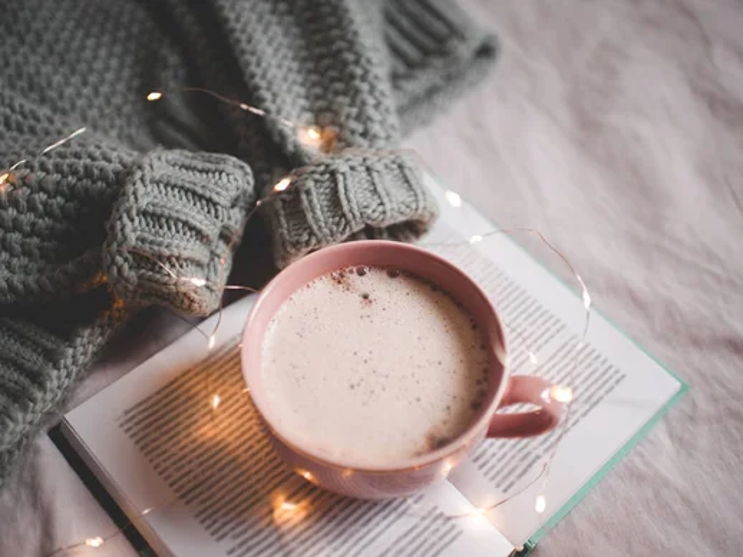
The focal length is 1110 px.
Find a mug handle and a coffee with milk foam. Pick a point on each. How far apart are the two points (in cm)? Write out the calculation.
Mug handle: at (525, 418), depth ≈ 47.4 cm
Coffee with milk foam: at (372, 368), depth ≈ 47.8 cm
Offset across the image ≈ 6.9 cm
Depth offset = 47.8 - 47.4 = 0.4 cm
Straight-line distance = sqrt(offset across the image^2 + depth offset^2) = sqrt(6.9^2 + 0.4^2) = 6.9 cm
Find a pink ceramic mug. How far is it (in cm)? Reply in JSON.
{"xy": [425, 462], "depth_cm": 44.4}
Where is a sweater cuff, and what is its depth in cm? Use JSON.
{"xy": [347, 204], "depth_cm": 52.4}
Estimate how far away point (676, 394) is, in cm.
54.2
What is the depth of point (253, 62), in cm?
56.9
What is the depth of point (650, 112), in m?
0.64
